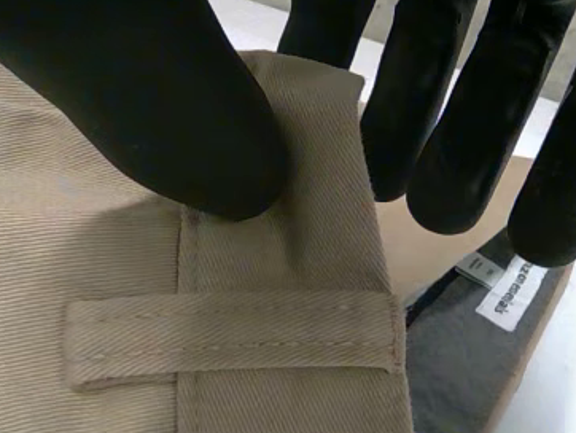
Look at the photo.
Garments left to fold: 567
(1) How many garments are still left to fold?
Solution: There are 567 garments left to fold.
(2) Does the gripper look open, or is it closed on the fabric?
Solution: closed on the fabric
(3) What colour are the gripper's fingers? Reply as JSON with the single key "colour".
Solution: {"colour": "black"}
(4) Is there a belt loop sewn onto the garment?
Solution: Yes, a belt loop is stitched across the waistband.
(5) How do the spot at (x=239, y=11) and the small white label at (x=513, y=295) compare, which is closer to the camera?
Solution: the small white label at (x=513, y=295)
